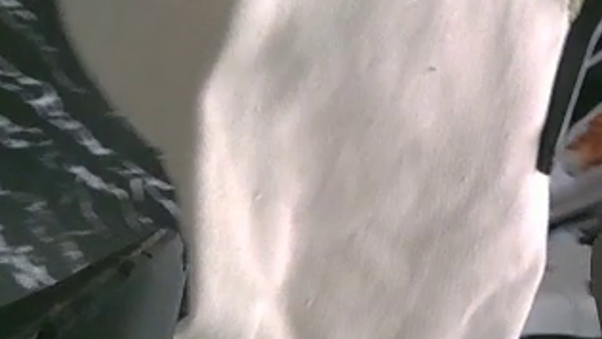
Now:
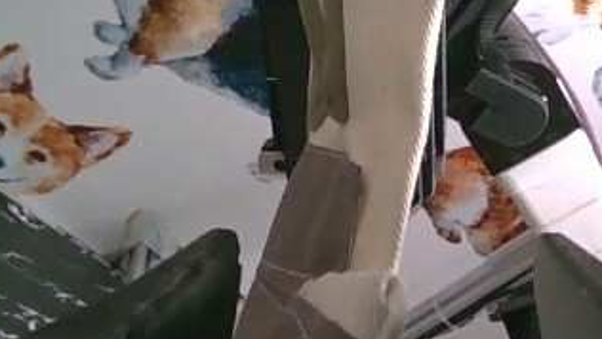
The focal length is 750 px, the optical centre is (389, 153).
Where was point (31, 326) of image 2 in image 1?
[132, 184]
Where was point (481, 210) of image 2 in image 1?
[580, 132]
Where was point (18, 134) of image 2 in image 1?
out of view
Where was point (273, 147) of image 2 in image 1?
moved
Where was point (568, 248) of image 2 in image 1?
moved
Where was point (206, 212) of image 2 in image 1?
hidden
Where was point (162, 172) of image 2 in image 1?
hidden
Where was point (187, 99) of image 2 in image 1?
out of view
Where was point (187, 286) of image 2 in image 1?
on the gripper
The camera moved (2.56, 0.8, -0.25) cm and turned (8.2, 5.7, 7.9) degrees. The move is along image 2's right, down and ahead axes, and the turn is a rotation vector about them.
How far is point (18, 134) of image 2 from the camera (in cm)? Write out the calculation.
In image 1: out of view, so can't triangulate
Depth by eye ≈ 73.9 cm
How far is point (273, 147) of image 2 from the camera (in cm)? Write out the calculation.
In image 1: it moved, so can't triangulate
Depth by eye ≈ 32.6 cm
